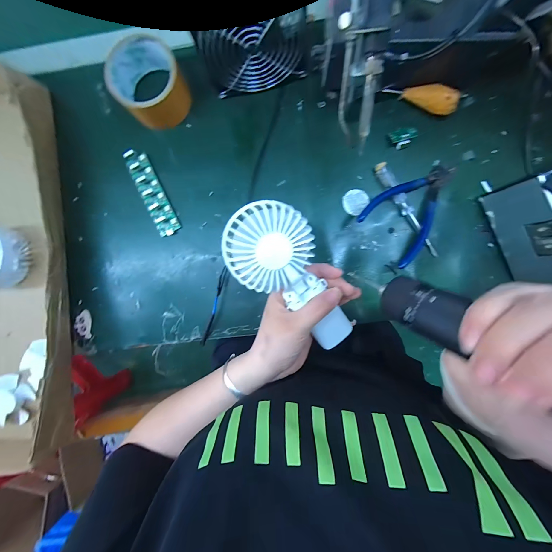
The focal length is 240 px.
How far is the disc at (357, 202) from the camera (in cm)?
31.8
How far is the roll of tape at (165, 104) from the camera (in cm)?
31.1
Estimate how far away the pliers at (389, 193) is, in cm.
30.8
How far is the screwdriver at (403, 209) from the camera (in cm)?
31.1
